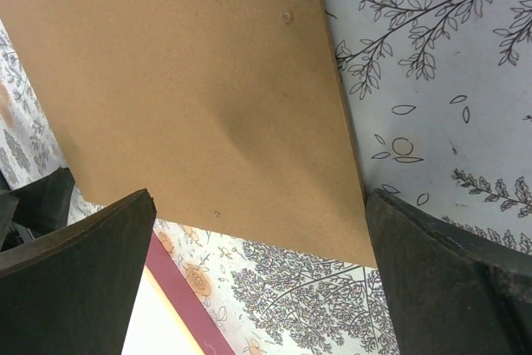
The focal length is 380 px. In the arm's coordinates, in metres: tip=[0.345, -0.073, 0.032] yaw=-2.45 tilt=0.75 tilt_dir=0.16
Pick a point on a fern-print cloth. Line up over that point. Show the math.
Fern-print cloth: at (477, 24)
Going straight down, the gripper lands at: (299, 166)
Gap right in the picture: about 0.056 m
Gap up in the picture: about 0.069 m
Picture right, in the arm's axes = (cos(yaw), sin(yaw)) = (cos(-2.45), sin(-2.45)) = (-0.770, -0.638)
Picture up, in the arm's axes = (-sin(yaw), cos(yaw)) = (0.638, -0.770)
Move = gap right * picture right + gap up * picture up = 0.056 * (-0.770, -0.638) + 0.069 * (0.638, -0.770) = (0.001, -0.089) m
Goal = tip + move = (0.345, -0.073) + (0.001, -0.089) = (0.346, -0.162) m
Distance to move = sqrt(0.001^2 + (-0.089)^2) = 0.089 m
Lined up before the move (within 0.02 m)? 0.089 >= 0.02, so no
